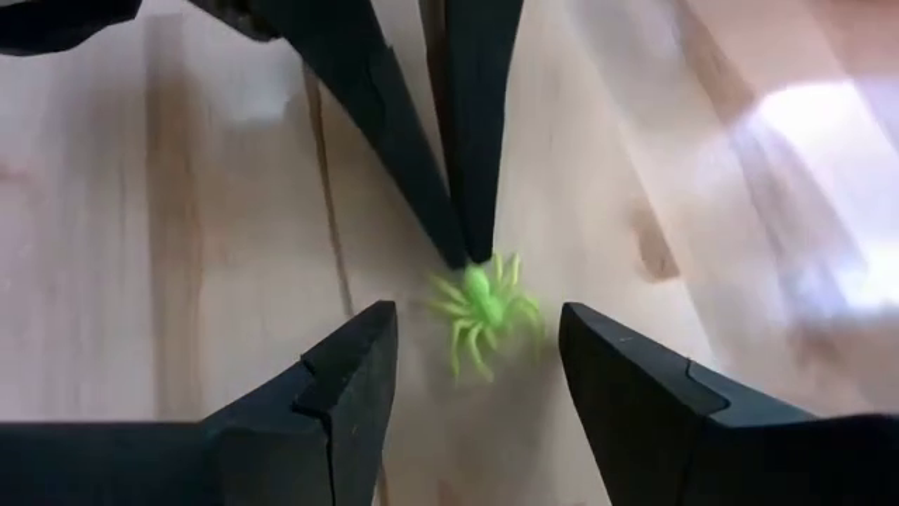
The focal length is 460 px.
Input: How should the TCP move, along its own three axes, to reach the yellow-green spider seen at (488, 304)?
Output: left 1 millimeter / up 8 millimeters / back 4 millimeters
